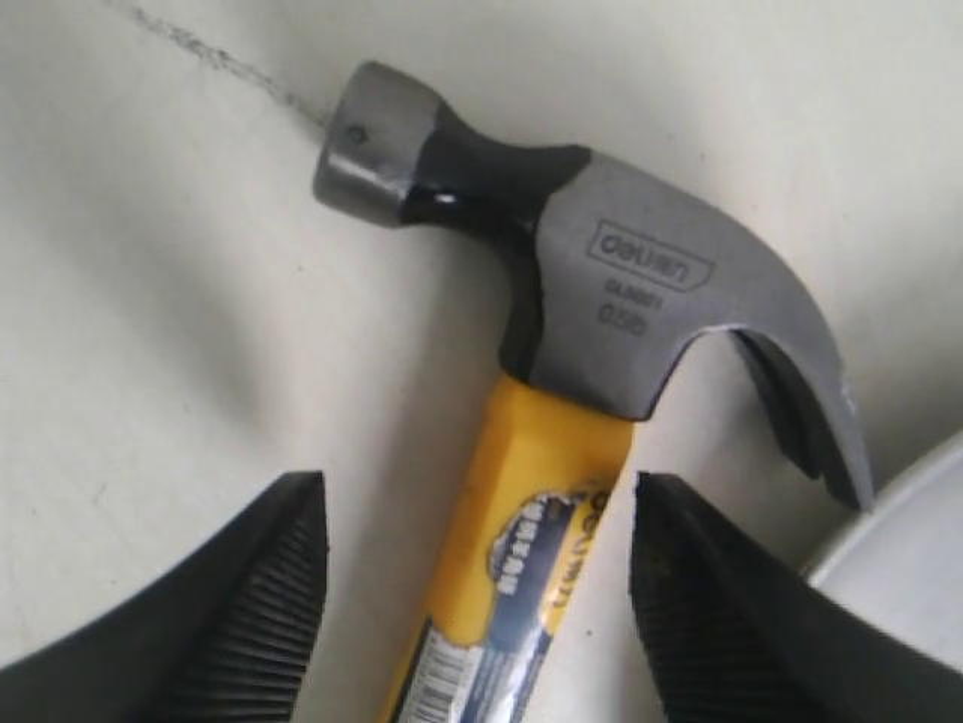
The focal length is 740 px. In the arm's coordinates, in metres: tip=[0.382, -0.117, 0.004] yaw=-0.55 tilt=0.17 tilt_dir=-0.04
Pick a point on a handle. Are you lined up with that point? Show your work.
Handle: pixel (549, 455)
Spot straight below the gripper: (485, 513)
Error right in the picture ≈ 0.011 m
Error up in the picture ≈ 0.010 m
Picture right, in the arm's axes = (cos(yaw), sin(yaw)) = (cos(-0.55), sin(-0.55)) = (0.853, -0.523)
Picture up, in the arm's axes = (-sin(yaw), cos(yaw)) = (0.523, 0.853)
Move = error right · picture right + error up · picture up = 0.011 · (0.853, -0.523) + 0.010 · (0.523, 0.853) = (0.015, 0.003) m
New position = tip + move = (0.382, -0.117) + (0.015, 0.003) = (0.397, -0.114) m
Distance to move = √(0.015² + 0.003²) = 0.015 m
Lined up (within 0.02 m)? 0.015 < 0.02, so yes
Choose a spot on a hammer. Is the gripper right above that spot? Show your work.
Hammer: pixel (626, 267)
Spot straight below the gripper: (485, 513)
Error right in the picture ≈ 0.022 m
Error up in the picture ≈ 0.041 m
Picture right, in the arm's axes = (cos(yaw), sin(yaw)) = (cos(-0.55), sin(-0.55)) = (0.853, -0.523)
Picture up, in the arm's axes = (-sin(yaw), cos(yaw)) = (0.523, 0.853)
Move = error right · picture right + error up · picture up = 0.022 · (0.853, -0.523) + 0.041 · (0.523, 0.853) = (0.040, 0.023) m
New position = tip + move = (0.382, -0.117) + (0.040, 0.023) = (0.422, -0.094) m
Distance to move = √(0.040² + 0.023²) = 0.046 m
Lined up (within 0.02 m)? 0.046 ≥ 0.02, so no
